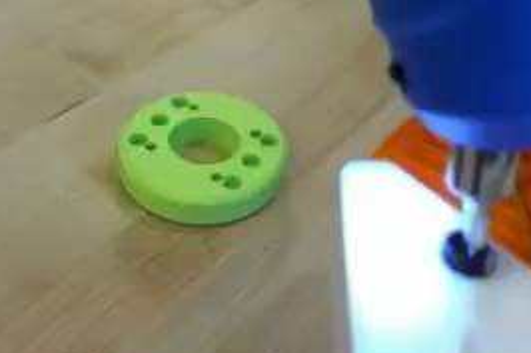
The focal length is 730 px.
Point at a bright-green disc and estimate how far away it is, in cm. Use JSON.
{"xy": [202, 148], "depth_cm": 40.4}
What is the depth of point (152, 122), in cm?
39.6
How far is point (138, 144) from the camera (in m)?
0.387
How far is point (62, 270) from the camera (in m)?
0.333
